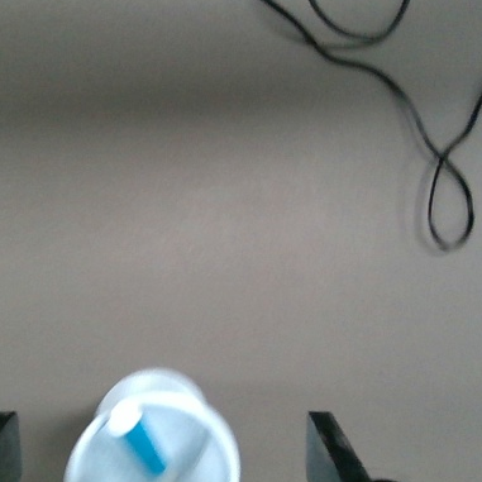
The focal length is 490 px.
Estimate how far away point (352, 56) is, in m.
0.395
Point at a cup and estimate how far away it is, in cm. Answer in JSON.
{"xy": [152, 475], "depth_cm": 33.3}
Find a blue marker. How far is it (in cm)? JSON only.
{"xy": [124, 424], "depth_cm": 27.6}
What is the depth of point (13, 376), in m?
0.344
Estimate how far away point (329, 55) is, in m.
0.393
